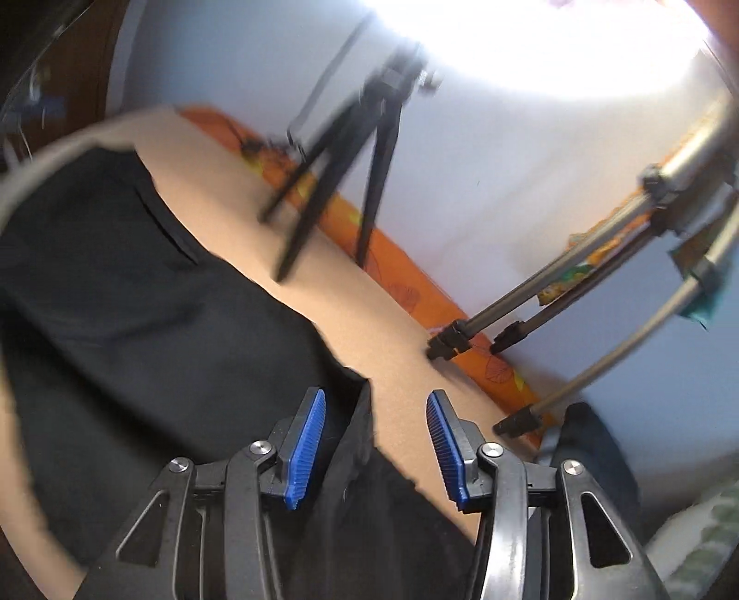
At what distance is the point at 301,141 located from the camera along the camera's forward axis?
324mm

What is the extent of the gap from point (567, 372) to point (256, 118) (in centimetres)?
57.3

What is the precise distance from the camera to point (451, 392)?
24.6cm

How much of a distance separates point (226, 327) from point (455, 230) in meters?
0.240

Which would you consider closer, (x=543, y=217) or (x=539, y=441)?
(x=543, y=217)

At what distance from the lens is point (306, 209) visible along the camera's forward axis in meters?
0.185

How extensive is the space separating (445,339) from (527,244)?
5.21 inches

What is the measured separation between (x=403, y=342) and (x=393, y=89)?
202 mm

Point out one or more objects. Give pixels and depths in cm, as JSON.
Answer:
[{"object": "pants", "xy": [139, 300], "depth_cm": 14.0}, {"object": "silver tripod", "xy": [543, 277], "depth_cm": 17.7}, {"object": "orange patterned strip", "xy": [416, 286], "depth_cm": 30.5}, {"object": "black tripod", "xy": [333, 162], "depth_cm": 16.4}]

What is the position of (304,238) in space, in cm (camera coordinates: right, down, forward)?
(-4.8, -5.9, 19.7)

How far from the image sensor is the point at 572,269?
0.188 meters

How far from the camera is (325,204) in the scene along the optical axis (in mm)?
183

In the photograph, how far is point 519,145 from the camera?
7.88 inches

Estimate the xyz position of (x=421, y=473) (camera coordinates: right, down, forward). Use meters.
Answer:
(0.038, 0.115, 0.187)

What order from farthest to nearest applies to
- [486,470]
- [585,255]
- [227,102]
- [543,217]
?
[227,102] → [543,217] → [585,255] → [486,470]

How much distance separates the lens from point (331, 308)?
232mm

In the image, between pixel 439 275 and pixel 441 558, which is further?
pixel 439 275

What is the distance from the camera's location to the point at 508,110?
186 millimetres
